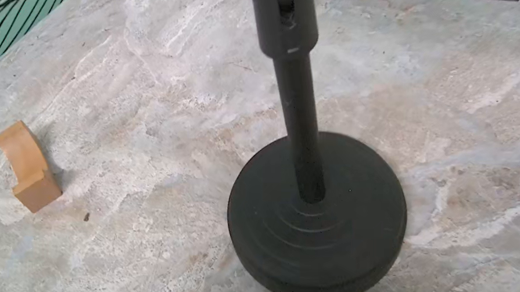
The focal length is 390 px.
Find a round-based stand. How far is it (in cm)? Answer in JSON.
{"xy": [320, 250], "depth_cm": 20.9}
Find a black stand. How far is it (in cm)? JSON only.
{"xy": [316, 213], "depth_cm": 21.9}
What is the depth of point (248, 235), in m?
0.22
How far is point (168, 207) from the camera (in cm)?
25.2
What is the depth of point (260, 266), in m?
0.21
